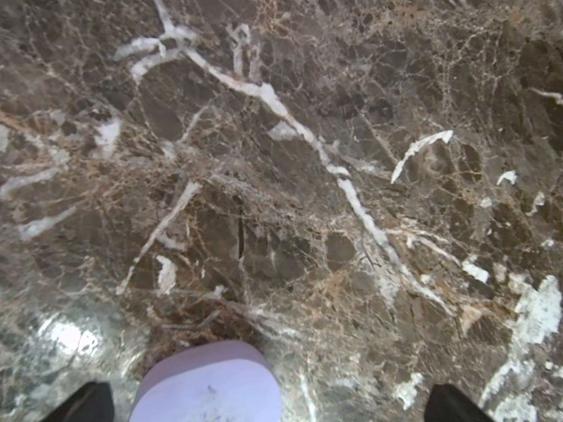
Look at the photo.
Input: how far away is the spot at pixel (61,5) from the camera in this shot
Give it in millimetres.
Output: 130
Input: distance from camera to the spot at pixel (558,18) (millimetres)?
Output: 192
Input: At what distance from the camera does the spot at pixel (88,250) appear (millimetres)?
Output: 137
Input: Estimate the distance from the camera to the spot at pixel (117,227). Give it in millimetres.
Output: 140
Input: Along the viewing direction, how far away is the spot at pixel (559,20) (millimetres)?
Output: 192
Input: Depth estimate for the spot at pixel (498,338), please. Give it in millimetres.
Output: 193
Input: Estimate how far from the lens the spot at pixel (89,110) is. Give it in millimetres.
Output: 135
